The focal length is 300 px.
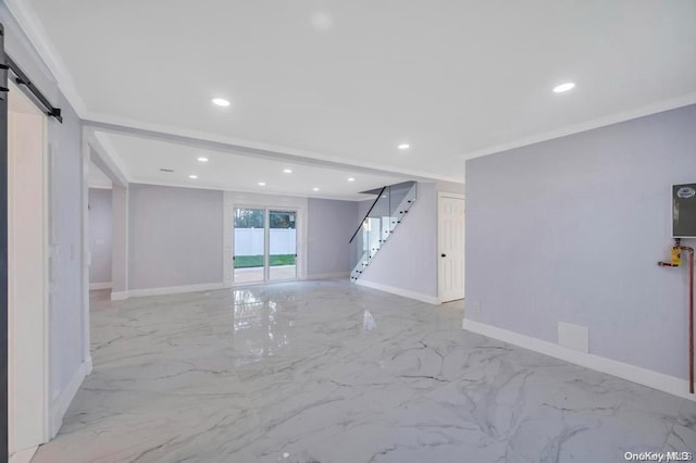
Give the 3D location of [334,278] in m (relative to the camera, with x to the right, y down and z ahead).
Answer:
(-0.40, 1.40, 8.91)

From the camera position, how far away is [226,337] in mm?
3945

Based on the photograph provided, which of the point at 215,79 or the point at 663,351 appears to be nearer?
the point at 215,79

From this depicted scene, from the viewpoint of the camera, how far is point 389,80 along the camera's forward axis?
2184 millimetres

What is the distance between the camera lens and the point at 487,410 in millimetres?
2301

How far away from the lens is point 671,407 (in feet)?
7.68

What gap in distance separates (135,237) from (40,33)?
5564 mm

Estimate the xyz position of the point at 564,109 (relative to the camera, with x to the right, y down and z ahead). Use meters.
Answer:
(1.92, -1.08, 2.67)

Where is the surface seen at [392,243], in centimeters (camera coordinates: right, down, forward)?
(101, 29, 692)

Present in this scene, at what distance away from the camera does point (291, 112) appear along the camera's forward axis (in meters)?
2.74

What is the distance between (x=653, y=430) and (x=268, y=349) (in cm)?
337

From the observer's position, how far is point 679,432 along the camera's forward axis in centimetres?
205

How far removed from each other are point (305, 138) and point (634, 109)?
124 inches

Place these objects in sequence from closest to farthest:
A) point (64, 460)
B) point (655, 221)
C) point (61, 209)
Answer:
point (64, 460)
point (61, 209)
point (655, 221)

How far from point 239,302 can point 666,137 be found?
6281mm

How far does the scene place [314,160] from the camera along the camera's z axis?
13.5ft

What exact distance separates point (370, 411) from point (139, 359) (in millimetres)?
2594

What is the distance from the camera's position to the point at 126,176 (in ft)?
18.7

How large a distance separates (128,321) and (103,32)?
14.3 feet

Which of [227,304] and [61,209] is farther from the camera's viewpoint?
[227,304]

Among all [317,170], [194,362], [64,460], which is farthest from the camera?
[317,170]

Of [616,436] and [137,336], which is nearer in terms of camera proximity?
[616,436]

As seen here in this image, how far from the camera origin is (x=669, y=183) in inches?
102
